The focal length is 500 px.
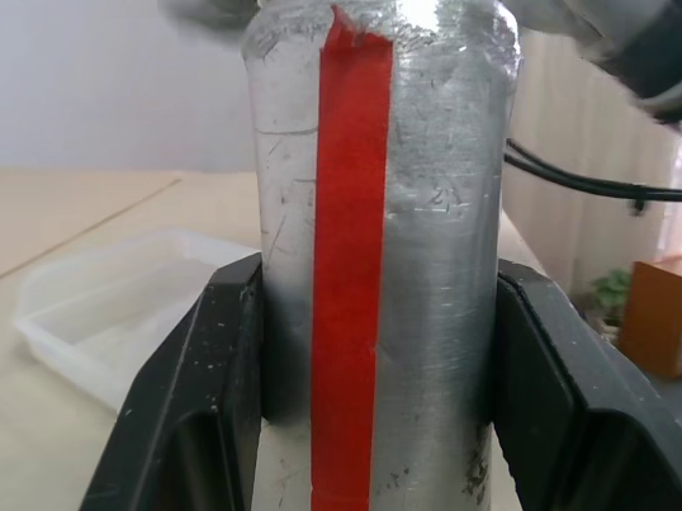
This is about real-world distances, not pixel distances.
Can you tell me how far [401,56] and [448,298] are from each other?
0.112 ft

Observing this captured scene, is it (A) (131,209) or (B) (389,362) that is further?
(A) (131,209)

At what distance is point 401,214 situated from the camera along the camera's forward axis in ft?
0.226

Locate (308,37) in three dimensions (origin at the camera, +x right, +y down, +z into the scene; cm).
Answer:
(-0.4, -3.0, 6.8)

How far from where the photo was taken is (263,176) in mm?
79

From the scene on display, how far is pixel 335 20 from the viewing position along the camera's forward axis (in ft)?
0.216

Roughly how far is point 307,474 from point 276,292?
0.030 m

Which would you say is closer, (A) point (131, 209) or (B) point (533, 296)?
(B) point (533, 296)

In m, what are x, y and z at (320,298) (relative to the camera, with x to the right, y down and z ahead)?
(-0.003, 0.006, 0.072)

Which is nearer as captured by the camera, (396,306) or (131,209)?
(396,306)

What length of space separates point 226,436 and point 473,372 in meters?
0.039

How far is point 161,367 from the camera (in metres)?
0.066

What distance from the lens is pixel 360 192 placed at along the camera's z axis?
0.068 metres

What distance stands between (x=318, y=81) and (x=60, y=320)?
0.718ft

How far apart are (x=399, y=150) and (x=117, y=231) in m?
0.387

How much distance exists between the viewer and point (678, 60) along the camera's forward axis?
0.820 feet

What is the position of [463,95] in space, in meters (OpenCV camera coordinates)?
(0.017, -0.022, 0.069)

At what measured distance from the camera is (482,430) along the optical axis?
0.085 m

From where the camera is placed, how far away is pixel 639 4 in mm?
239

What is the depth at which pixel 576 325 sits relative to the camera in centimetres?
7.3

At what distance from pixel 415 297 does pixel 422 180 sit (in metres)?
0.016
